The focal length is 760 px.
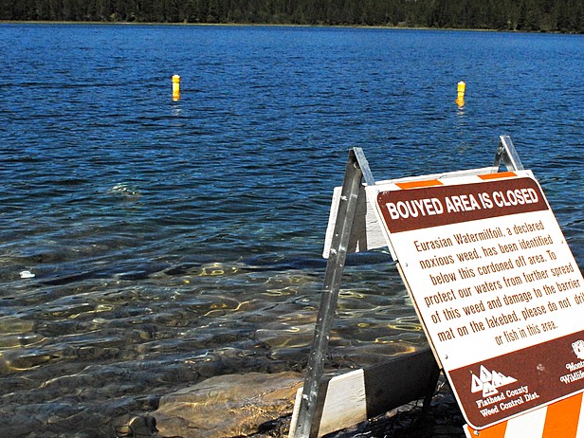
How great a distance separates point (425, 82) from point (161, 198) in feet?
124

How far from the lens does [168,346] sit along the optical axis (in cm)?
888

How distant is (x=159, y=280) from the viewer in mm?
11248

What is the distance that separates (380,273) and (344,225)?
650 cm

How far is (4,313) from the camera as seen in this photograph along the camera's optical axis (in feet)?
32.2

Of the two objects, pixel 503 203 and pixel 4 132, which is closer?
pixel 503 203

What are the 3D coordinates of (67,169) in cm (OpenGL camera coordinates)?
(-573, 128, -2012)

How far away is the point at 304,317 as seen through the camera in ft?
32.3

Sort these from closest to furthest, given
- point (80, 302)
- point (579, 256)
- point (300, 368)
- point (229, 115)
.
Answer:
point (300, 368) < point (80, 302) < point (579, 256) < point (229, 115)

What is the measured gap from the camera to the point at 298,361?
8.46 m

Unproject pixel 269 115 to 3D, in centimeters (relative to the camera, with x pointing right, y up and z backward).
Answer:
(-93, 450, -3314)

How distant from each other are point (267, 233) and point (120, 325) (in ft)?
16.9

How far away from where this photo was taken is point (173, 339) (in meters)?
9.07

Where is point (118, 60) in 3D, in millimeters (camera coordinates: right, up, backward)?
(-14572, 13404, -65553)

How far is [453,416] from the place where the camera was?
681 centimetres

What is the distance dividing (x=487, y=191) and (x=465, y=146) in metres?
21.2

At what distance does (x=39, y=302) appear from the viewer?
1019cm

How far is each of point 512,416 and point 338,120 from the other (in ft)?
91.2

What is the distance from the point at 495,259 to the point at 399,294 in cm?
562

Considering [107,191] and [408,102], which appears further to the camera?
[408,102]

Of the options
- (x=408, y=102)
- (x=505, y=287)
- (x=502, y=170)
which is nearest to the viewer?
(x=505, y=287)

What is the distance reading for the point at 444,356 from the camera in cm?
474

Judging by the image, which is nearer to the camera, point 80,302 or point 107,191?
point 80,302
